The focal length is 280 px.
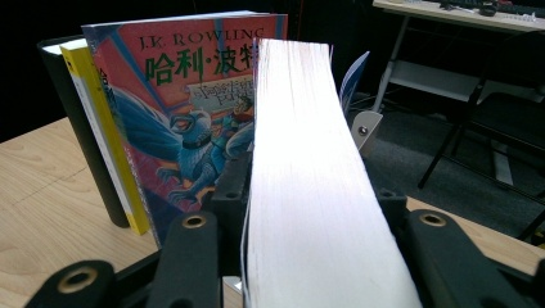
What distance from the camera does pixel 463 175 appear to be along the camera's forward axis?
1470 mm

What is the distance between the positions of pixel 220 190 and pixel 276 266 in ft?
0.09

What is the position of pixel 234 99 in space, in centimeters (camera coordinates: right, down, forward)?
(-3.7, -5.5, 27.8)

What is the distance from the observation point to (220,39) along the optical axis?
0.24m

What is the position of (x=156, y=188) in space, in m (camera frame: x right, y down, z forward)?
(-0.104, 0.030, 0.250)

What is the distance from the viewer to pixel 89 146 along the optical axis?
0.26 meters

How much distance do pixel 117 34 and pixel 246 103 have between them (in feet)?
0.42

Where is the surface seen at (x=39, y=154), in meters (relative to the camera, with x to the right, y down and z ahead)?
(-0.361, 0.000, 0.430)

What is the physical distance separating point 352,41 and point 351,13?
14.6 cm

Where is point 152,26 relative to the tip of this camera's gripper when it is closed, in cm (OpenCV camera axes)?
(-9.7, -10.4, 9.4)

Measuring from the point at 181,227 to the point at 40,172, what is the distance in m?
0.46

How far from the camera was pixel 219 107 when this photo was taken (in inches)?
10.69

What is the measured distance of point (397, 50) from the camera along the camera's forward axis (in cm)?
163.5

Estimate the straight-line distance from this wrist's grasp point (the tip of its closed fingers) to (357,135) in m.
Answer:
0.18

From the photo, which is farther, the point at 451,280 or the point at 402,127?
the point at 402,127

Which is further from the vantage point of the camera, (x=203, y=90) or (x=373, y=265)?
(x=203, y=90)

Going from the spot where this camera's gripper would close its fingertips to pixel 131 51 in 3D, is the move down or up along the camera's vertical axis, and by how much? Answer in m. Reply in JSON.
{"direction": "up", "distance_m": 0.084}

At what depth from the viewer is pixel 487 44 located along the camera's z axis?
4.850ft

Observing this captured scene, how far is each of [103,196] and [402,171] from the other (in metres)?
1.46

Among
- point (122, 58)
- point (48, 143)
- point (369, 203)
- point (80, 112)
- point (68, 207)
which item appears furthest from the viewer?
point (48, 143)

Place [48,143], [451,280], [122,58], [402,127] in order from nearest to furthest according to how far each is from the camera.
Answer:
[451,280]
[122,58]
[48,143]
[402,127]

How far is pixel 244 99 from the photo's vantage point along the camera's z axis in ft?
0.94

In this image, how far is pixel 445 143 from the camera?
1288mm

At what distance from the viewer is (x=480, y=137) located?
1.76m

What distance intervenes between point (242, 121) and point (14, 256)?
287 mm

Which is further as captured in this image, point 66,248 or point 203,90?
point 66,248

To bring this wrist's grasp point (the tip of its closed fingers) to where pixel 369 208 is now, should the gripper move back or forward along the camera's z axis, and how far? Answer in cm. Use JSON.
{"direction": "back", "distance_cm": 3.9}
